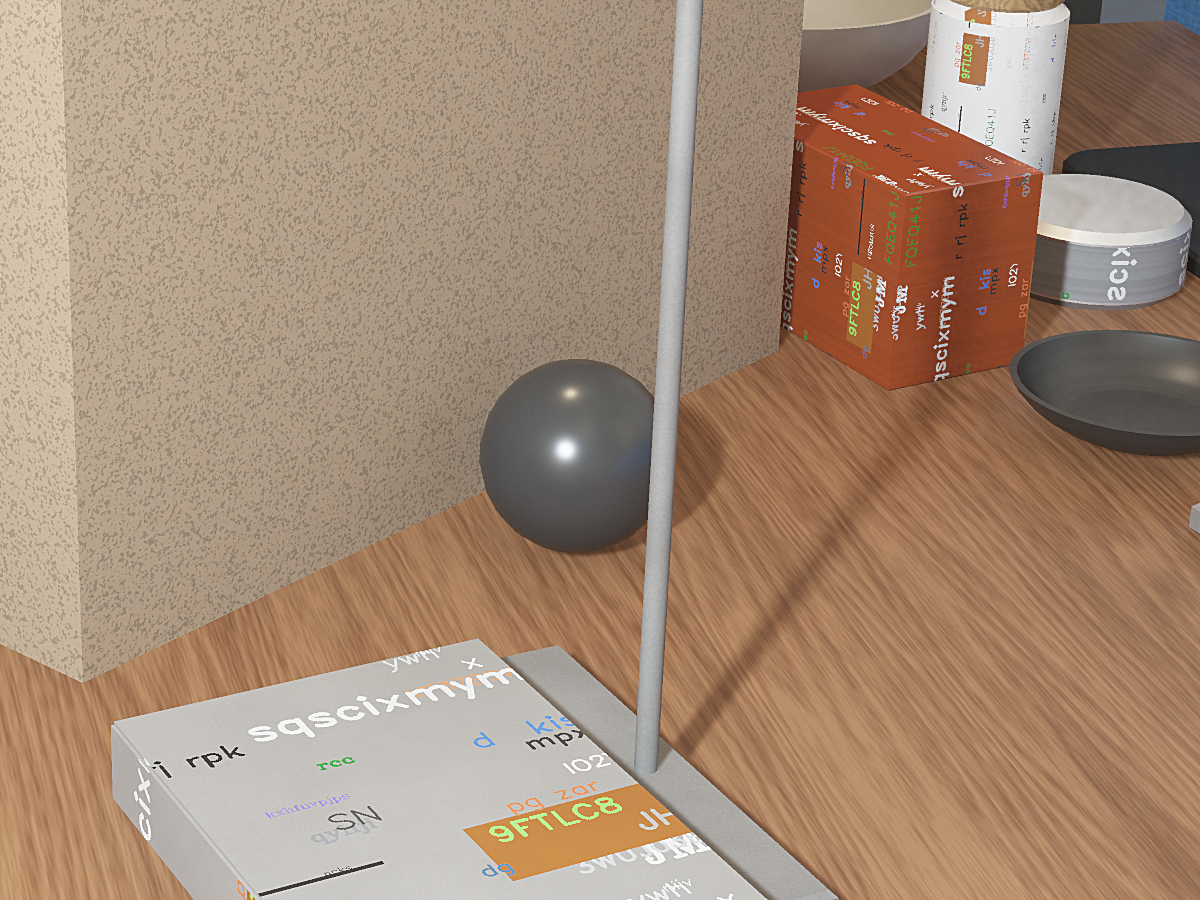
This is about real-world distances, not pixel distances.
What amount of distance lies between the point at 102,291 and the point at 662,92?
27.7cm

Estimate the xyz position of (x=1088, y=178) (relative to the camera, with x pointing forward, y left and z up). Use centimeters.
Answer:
(129.8, -21.7, 12.0)

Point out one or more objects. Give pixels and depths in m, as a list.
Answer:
- can (1108, 243): 1.231 m
- ball (570, 455): 0.971 m

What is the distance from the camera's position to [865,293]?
3.793ft

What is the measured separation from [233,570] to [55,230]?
0.490 ft

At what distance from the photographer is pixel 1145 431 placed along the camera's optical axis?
3.538 ft

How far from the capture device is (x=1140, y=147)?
1.424 metres

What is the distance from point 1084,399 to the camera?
3.760 feet

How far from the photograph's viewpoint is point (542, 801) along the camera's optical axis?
31.93 inches

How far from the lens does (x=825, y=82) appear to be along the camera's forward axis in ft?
4.769

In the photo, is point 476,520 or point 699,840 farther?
point 476,520

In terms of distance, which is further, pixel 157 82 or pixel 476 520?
pixel 476 520

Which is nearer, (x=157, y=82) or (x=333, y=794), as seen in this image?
(x=333, y=794)

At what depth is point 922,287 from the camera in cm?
114.3

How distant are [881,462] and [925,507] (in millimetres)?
40

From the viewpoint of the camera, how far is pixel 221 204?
900 millimetres

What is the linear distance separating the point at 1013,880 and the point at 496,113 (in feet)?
1.072

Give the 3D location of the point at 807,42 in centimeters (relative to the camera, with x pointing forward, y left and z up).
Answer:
(142.9, -10.1, 19.9)
